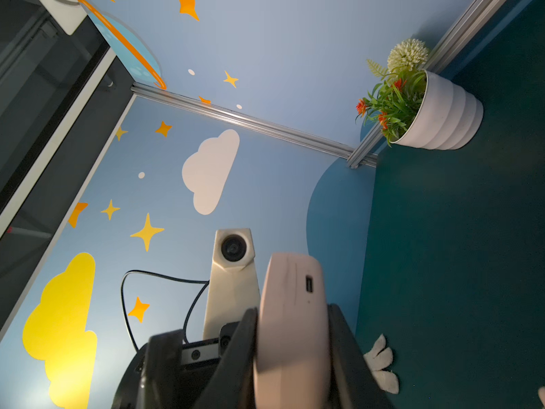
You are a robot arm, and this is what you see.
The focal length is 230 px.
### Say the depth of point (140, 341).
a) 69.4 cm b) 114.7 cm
a

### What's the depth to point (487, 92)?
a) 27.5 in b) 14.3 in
b

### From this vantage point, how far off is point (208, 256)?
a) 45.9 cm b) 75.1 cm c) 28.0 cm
b

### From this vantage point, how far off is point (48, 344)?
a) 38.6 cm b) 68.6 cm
b

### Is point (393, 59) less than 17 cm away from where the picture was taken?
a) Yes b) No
b

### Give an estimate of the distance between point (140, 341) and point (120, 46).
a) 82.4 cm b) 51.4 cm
a

